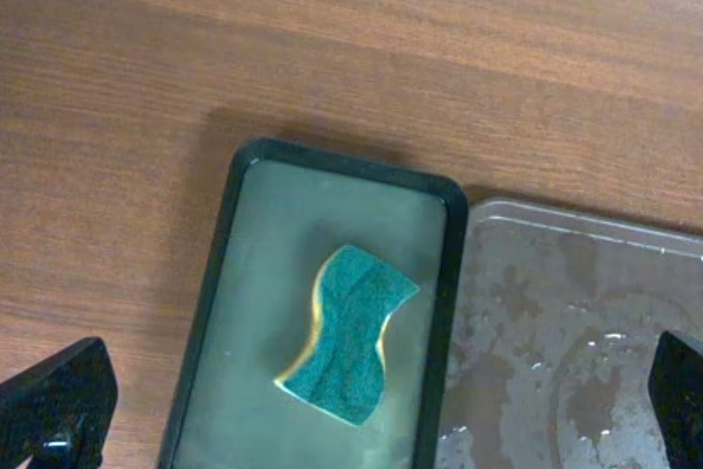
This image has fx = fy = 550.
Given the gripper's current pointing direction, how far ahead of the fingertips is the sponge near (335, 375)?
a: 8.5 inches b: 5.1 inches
a
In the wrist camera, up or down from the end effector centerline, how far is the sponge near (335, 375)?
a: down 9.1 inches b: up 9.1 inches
a
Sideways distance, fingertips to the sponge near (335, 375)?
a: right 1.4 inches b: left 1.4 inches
b
